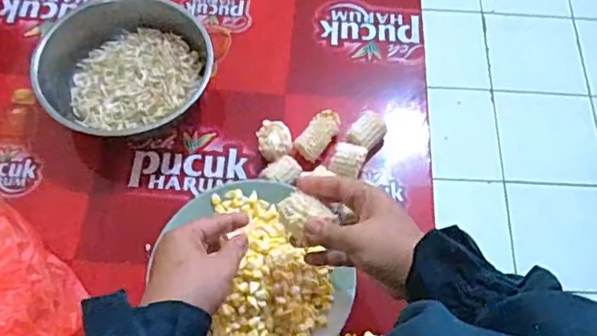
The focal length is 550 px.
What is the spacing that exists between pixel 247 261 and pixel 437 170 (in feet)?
3.650

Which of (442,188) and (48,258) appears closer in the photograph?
(48,258)

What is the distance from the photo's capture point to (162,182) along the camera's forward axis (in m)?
0.660

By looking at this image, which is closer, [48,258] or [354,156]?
[48,258]

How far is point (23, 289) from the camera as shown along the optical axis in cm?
44.0

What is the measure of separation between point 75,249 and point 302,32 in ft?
1.298

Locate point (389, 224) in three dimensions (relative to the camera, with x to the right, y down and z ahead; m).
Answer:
(0.074, 0.046, 0.449)

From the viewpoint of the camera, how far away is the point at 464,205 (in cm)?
153.0

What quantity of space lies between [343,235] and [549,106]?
1.346 meters

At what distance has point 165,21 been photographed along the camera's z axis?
70.4cm

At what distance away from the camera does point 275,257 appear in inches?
22.19

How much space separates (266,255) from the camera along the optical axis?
55.8cm

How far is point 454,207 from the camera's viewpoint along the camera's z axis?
60.79 inches

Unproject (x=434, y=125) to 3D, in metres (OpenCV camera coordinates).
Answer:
(0.386, -0.122, 1.559)

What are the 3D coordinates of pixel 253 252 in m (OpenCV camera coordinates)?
(-0.045, 0.085, 0.559)

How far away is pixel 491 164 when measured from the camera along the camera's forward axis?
58.89 inches

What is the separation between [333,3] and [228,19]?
148 mm

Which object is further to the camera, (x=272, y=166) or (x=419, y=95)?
(x=419, y=95)

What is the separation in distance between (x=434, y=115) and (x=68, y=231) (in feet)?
3.750

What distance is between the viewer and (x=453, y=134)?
1.540m

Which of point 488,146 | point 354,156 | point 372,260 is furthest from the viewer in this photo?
point 488,146

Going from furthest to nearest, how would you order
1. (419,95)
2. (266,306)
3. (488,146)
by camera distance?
(488,146) > (419,95) > (266,306)

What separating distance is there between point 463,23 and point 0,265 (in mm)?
1481
